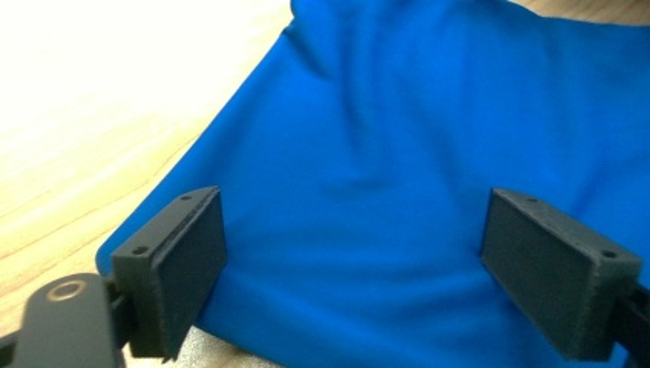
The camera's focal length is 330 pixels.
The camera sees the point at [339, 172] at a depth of 11 cm.
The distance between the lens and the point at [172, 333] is 6 cm.
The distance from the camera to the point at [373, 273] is 9 cm.
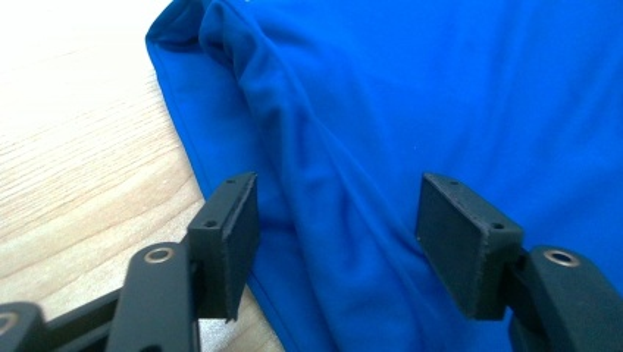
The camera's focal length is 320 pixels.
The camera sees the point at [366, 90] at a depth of 13 cm.
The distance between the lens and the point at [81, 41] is 16 cm.
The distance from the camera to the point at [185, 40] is 15 cm.
